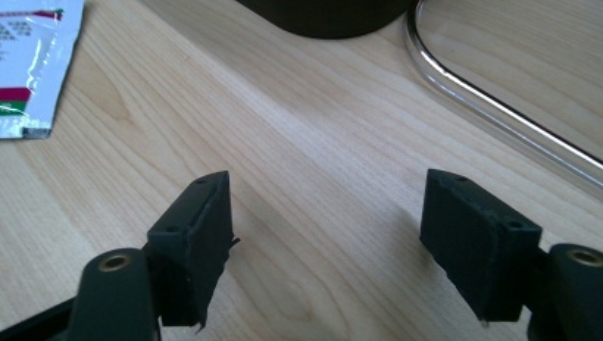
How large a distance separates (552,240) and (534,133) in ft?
0.130

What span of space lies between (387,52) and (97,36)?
141mm

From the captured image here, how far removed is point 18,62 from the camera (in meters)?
0.150

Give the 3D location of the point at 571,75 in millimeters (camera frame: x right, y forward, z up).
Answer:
(115, 135, 41)

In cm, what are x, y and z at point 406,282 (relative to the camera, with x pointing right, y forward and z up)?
(3.4, 10.3, -3.6)

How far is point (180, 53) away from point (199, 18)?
0.024 metres

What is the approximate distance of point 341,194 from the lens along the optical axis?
0.116 m

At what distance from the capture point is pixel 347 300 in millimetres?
101

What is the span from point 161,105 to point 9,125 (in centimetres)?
6.4

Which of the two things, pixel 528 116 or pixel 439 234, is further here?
pixel 528 116

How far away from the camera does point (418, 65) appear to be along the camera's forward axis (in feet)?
0.457

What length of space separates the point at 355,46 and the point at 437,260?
0.340 ft

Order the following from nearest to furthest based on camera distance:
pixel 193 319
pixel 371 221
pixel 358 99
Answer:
pixel 193 319 → pixel 371 221 → pixel 358 99

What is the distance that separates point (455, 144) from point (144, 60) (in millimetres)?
141

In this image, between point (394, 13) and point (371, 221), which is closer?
point (371, 221)

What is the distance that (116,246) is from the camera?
0.111 meters

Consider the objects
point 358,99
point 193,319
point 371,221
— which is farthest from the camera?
point 358,99

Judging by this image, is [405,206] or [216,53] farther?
[216,53]

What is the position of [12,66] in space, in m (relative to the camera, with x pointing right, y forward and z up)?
(-0.135, 0.148, 0.049)

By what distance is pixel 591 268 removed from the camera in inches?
2.18

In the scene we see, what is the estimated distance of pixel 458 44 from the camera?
0.475ft

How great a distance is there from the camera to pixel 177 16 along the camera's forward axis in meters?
0.160

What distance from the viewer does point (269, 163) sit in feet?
0.402
